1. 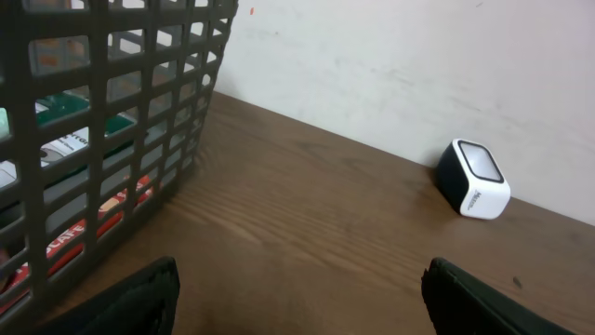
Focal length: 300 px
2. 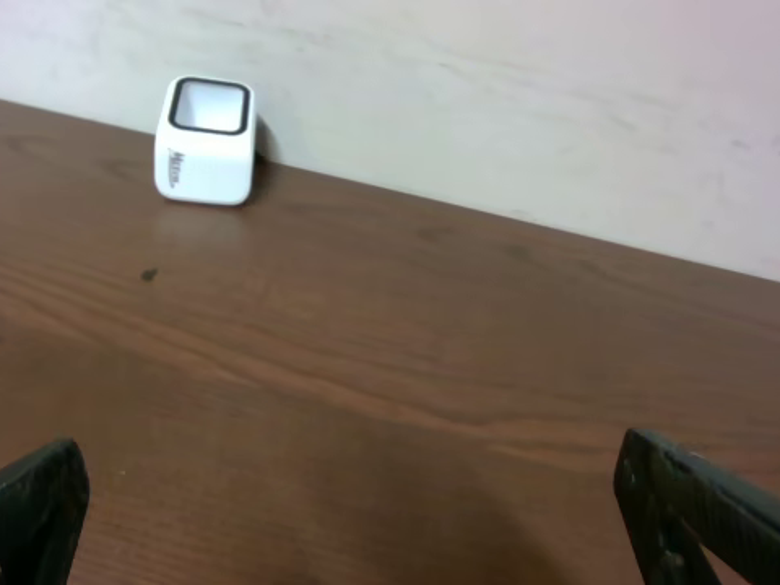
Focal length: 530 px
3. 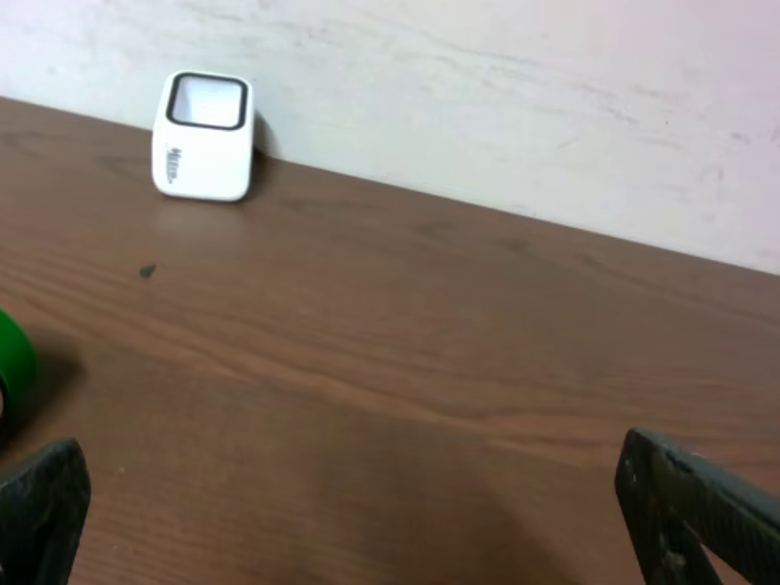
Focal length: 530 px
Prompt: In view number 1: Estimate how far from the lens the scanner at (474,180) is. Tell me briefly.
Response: I'd estimate 47 cm.

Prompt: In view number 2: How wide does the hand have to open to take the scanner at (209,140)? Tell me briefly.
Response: I'd say 9 cm.

